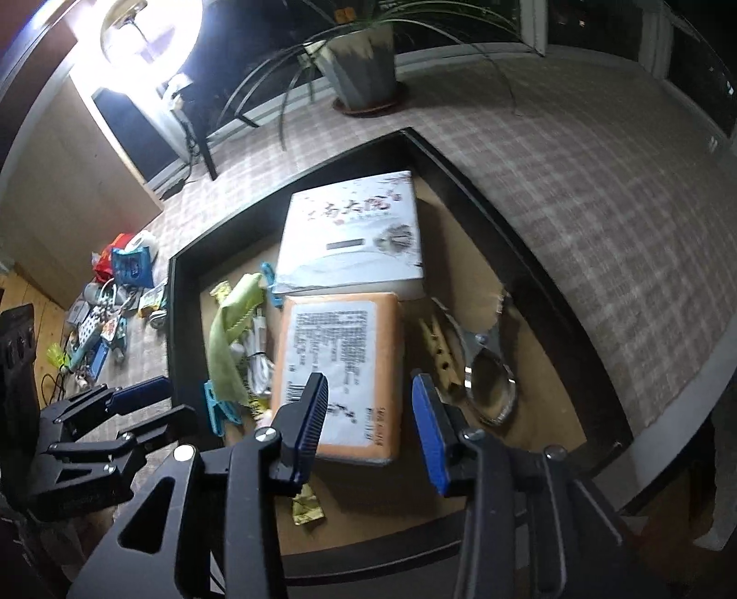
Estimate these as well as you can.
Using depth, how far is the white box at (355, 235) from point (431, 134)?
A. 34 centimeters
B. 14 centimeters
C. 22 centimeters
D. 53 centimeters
C.
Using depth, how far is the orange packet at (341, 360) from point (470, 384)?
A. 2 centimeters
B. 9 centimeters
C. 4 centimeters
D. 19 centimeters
B.
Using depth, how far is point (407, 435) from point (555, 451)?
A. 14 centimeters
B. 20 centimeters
A.
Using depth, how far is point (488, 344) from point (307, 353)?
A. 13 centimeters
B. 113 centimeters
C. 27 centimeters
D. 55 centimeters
A.
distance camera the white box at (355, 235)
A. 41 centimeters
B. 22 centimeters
B.
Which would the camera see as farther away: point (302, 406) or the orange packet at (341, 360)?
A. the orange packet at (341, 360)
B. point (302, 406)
A.
